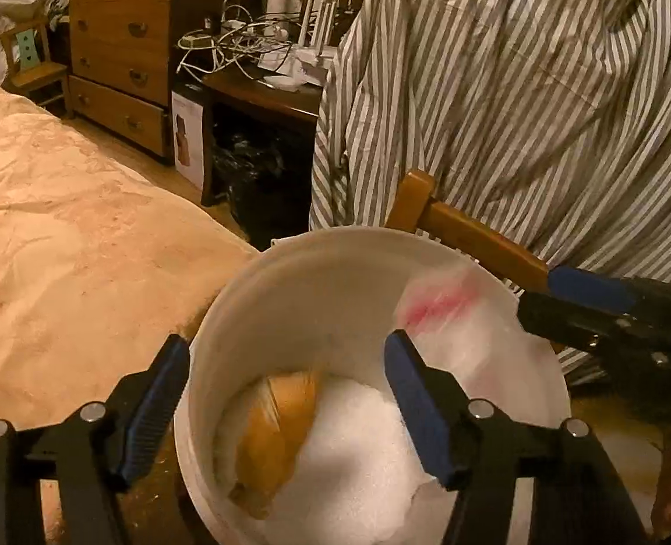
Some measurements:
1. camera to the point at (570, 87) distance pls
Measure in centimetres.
44.9
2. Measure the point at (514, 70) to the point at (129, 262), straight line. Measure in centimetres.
62.6
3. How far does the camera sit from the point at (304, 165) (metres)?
0.738
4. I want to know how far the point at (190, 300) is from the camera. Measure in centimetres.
21.8
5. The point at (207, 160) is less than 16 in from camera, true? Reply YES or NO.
NO
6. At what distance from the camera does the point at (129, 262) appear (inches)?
8.6
